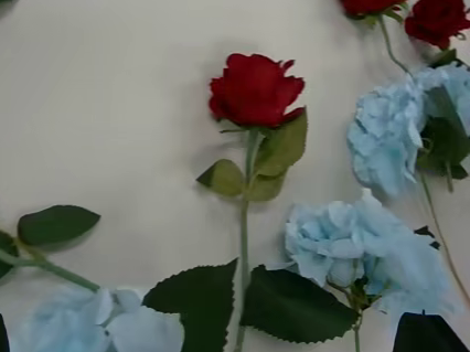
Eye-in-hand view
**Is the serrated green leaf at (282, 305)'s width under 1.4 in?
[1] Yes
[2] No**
[2]

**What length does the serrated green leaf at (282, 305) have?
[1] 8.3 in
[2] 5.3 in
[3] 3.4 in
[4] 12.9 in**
[3]

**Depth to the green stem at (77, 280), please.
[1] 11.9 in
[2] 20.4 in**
[1]

